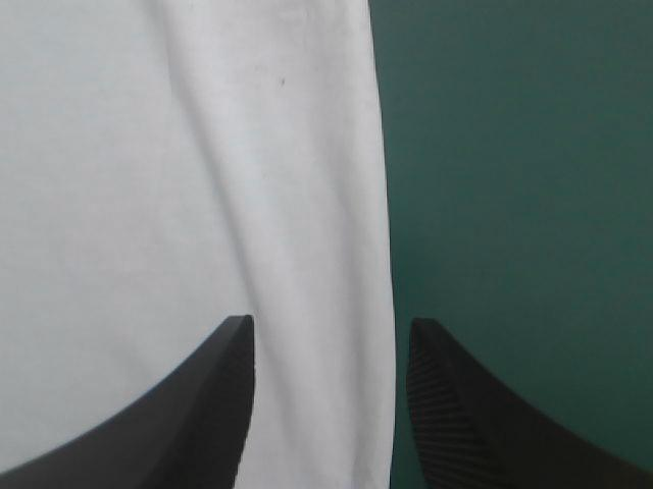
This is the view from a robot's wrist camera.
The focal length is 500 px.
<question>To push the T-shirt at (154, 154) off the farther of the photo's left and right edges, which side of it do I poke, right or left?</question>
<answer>left</answer>
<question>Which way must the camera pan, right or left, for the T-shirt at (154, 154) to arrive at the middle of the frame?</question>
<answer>left</answer>
